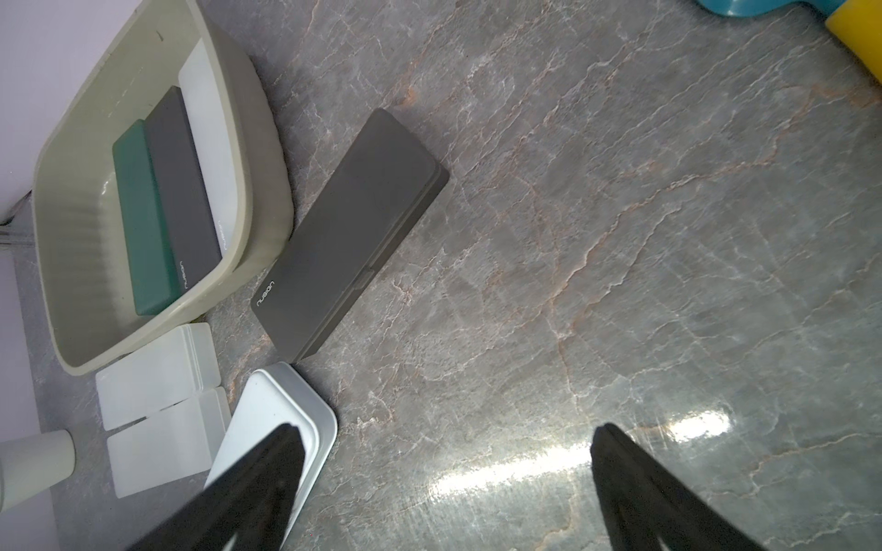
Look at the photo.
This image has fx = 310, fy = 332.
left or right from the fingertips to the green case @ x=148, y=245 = Left.
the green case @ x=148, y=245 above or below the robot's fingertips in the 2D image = Above.
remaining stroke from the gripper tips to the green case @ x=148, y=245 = 9 in.
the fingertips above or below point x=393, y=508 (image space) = Above.
